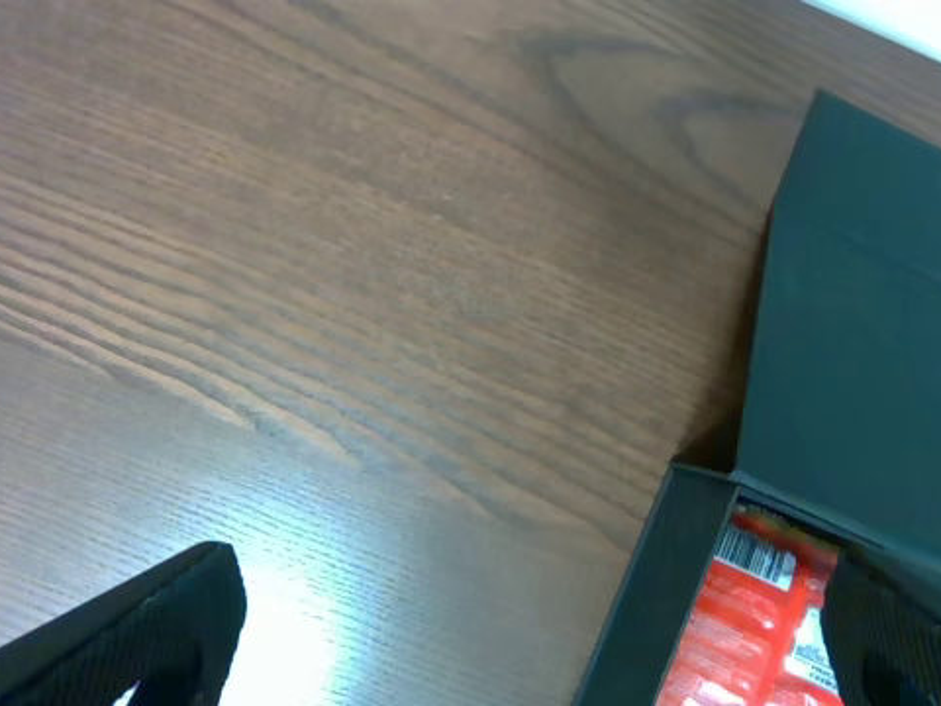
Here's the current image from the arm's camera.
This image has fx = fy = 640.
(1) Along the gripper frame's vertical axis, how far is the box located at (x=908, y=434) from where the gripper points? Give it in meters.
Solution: It's 0.105 meters down in the gripper's frame.
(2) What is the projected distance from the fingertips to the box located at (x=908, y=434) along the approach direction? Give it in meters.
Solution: About 0.199 meters, forward only.
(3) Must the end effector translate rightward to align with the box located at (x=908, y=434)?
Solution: Yes.
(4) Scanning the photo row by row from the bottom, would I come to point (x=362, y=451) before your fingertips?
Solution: No.
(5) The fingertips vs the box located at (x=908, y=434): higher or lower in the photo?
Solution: In the photo, the fingertips appear lower than the box located at (x=908, y=434).
